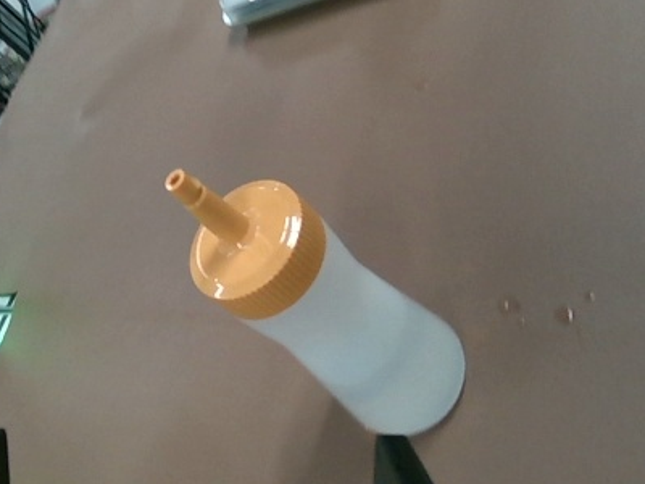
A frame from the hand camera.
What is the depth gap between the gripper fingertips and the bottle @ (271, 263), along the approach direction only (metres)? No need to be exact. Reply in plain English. The forward distance from the fingertips along the tool axis to the bottle @ (271, 263) is 0.06 m.
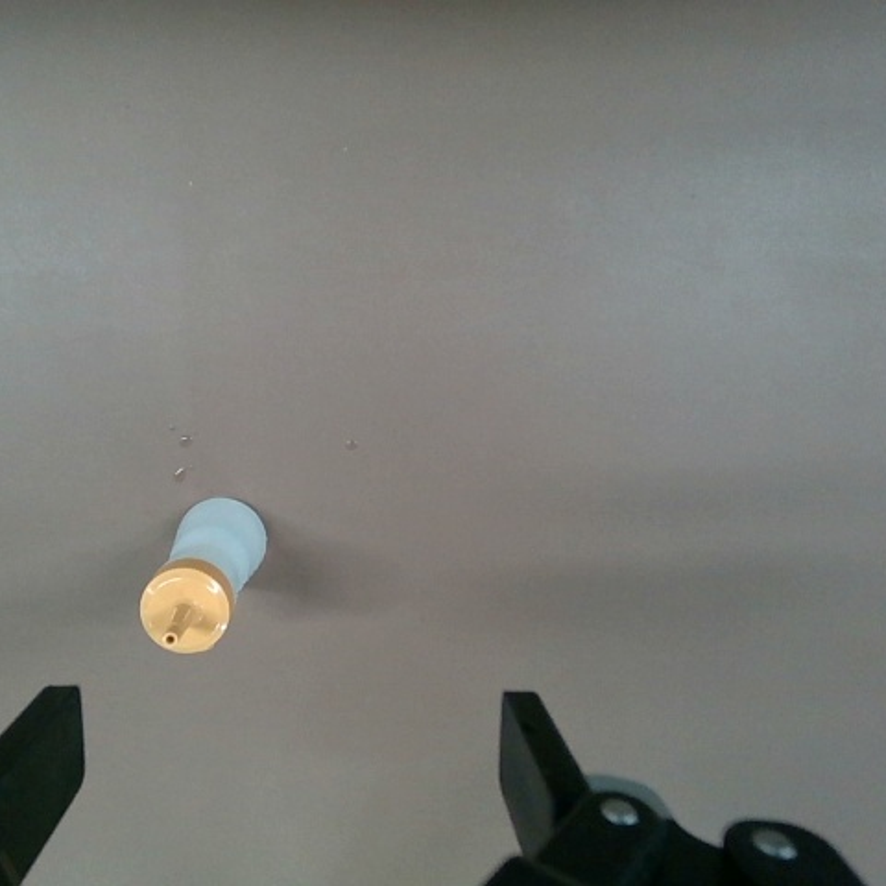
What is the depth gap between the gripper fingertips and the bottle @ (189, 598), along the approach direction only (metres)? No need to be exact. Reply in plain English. The forward distance from the fingertips along the tool axis to the bottle @ (189, 598) is 0.24 m.
